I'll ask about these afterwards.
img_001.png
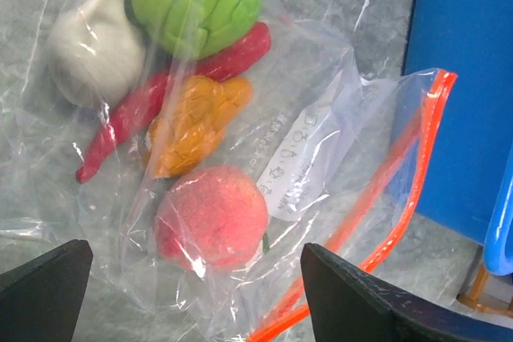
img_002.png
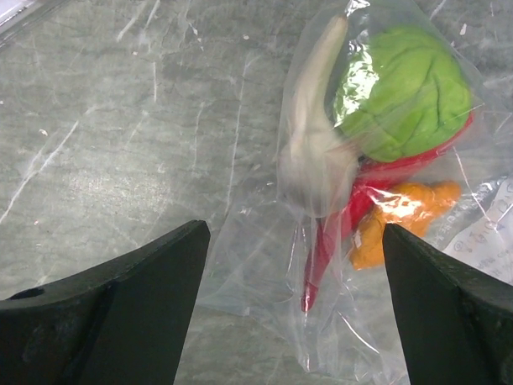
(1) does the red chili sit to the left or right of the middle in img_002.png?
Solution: Right.
